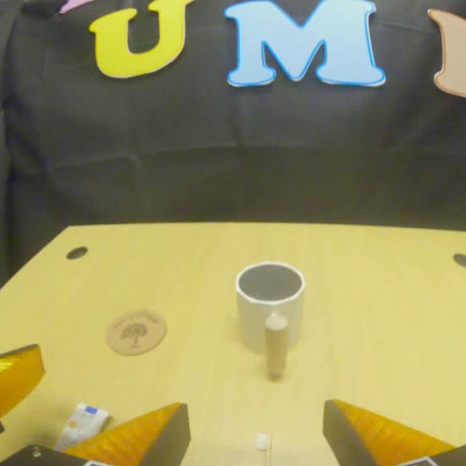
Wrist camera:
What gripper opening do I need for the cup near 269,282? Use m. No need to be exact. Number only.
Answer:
0.07
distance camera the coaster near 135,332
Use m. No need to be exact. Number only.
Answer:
0.37
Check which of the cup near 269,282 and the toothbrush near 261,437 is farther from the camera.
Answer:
cup
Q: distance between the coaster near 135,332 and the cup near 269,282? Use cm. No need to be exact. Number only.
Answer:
20
